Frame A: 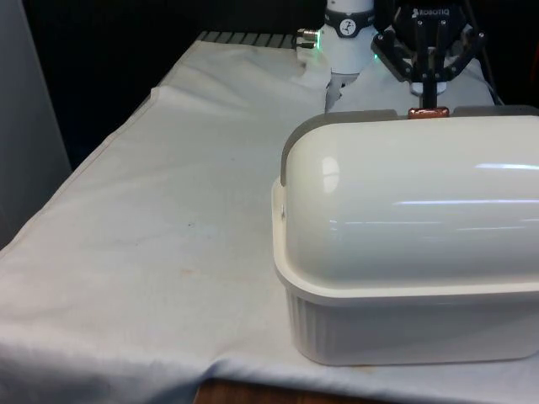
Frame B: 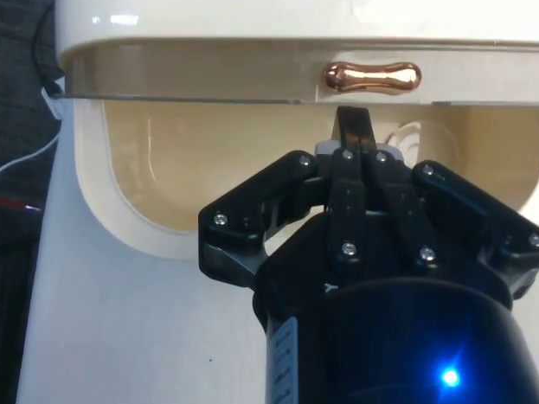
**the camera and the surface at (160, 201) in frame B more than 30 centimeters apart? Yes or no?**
Yes

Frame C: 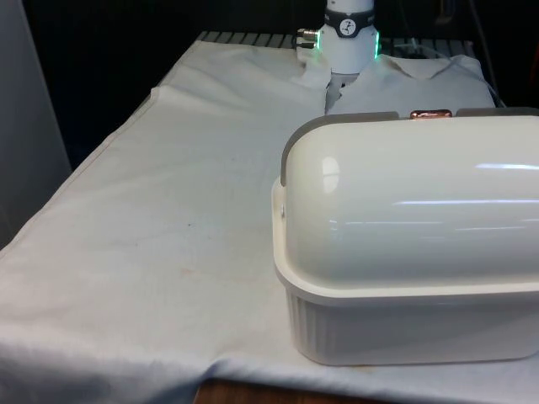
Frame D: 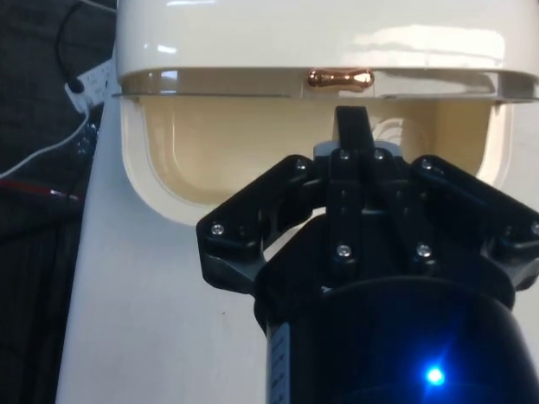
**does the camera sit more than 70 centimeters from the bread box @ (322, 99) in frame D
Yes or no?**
No

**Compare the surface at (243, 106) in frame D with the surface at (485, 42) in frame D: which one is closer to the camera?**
It's the surface at (485, 42) in frame D.

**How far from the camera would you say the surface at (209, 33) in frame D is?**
Close to 34.2 centimeters.

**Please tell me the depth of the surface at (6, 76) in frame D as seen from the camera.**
Maybe 139.7 centimeters.

